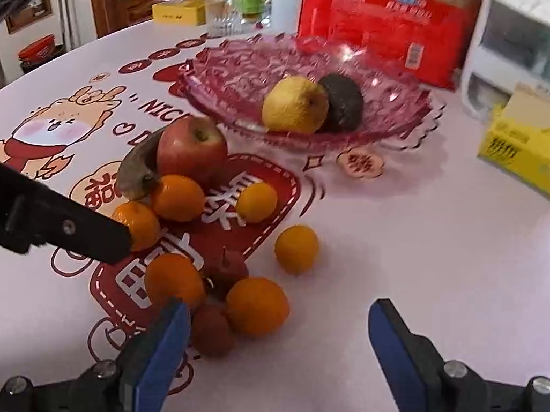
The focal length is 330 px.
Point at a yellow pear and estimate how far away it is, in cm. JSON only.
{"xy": [297, 103], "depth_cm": 29.9}
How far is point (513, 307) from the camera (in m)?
0.224
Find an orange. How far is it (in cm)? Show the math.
Position in the image: (258, 306)
Edge pixels: (228, 320), (283, 292)
Size in pixels = √((283 - 228)² + (320 - 292)²) = 62 px
Actual size ≈ 3.9 cm
Distance from the camera = focal length × actual size / size in pixels = 330 × 3.9 / 62 = 20.8 cm
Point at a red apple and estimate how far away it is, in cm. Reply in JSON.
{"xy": [192, 147], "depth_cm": 26.5}
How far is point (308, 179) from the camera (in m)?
0.317
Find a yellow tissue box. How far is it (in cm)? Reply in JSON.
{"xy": [184, 11], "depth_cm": 66.5}
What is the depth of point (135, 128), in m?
0.370
